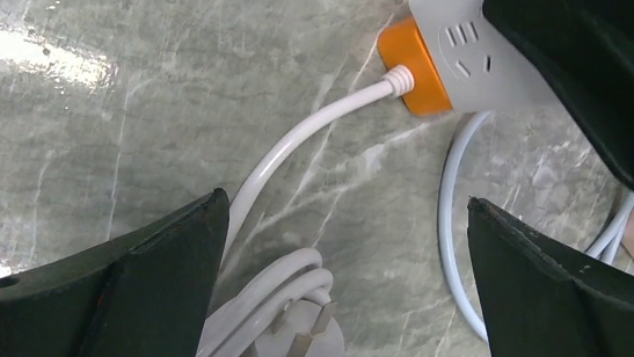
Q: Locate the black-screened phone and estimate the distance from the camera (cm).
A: I can't see the black-screened phone here.
